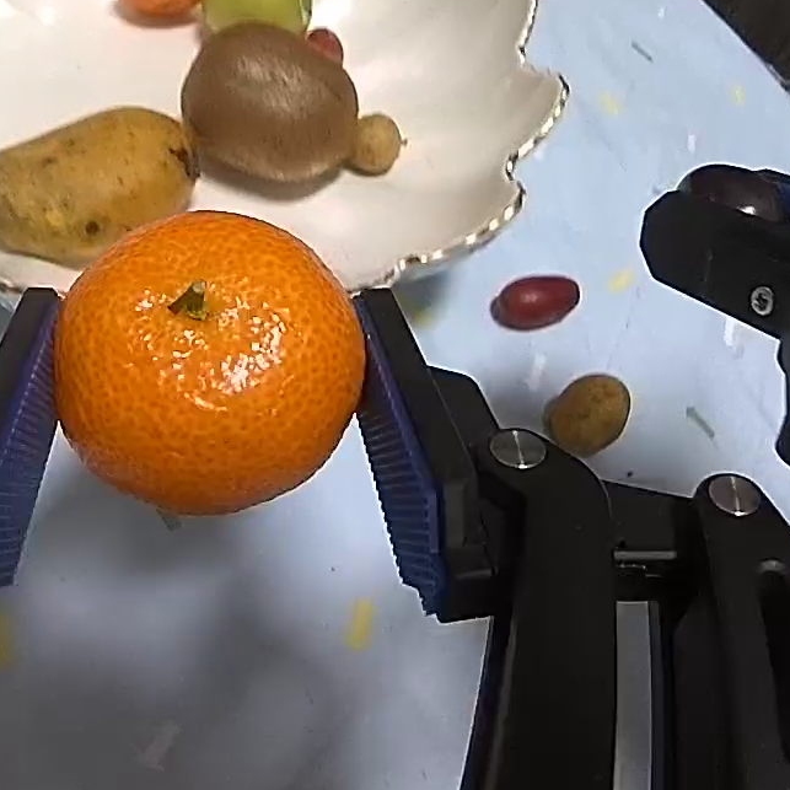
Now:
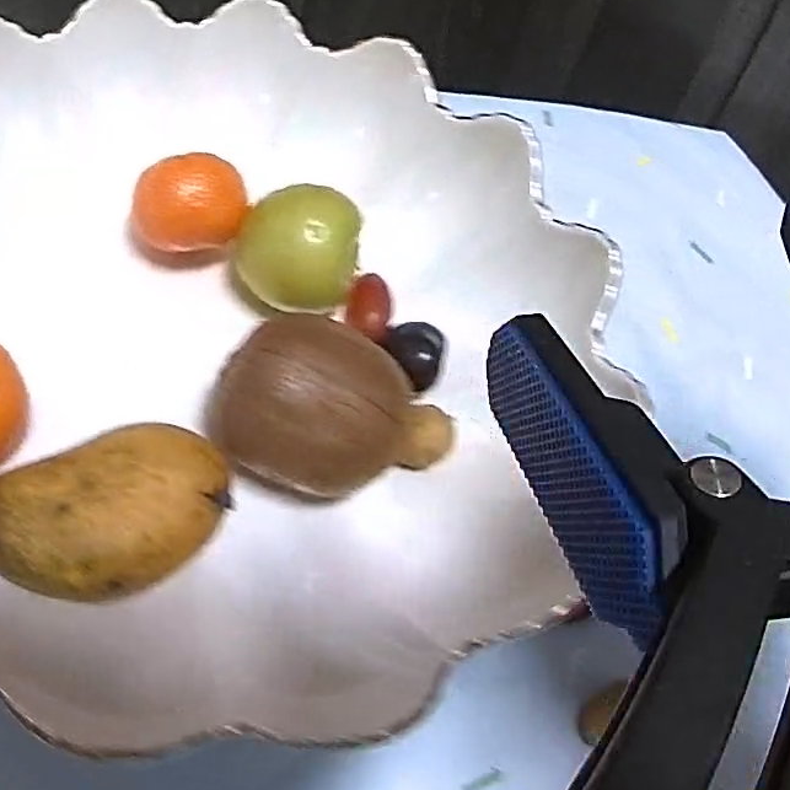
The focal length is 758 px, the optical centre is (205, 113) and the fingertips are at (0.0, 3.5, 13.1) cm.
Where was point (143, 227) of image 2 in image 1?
out of view
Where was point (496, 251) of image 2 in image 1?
[433, 4]
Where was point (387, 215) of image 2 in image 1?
out of view
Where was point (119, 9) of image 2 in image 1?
out of view
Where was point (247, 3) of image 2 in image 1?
out of view
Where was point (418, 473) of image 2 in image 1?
[366, 179]
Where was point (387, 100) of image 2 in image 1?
out of view
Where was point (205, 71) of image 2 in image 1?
out of view
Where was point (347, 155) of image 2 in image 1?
out of view
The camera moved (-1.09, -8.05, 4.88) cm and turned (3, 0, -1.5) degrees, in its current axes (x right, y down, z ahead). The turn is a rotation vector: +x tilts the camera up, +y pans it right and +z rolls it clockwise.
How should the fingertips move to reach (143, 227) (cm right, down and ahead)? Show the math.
Same point in image 1: out of view, so can't triangulate
Depth by eye ~ 27.5 cm
Right of the camera = (x - centre x) * depth / focal length = (143 - 205) * 27.5 / 758 = -2.2 cm
Down from the camera = (y - centre y) * depth / focal length = (227 - 113) * 27.5 / 758 = 4.1 cm
Offset = (right, down, depth) - fingertips = (-2.2, 4.1, 27.5) - (0.0, 3.5, 13.1) = (-2.2, 0.6, 14.4) cm
If I closed now, would that point be between the fingertips? no
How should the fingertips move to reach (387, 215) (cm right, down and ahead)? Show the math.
Same point in image 1: out of view, so can't triangulate
Depth by eye ~ 30.6 cm
Right of the camera ~ 7.5 cm
Down from the camera ~ 4.2 cm
Offset = (right, down, depth) - fingertips = (7.5, 4.2, 30.6) - (0.0, 3.5, 13.1) = (7.5, 0.7, 17.5) cm
If I closed now, would that point be between the fingertips? no
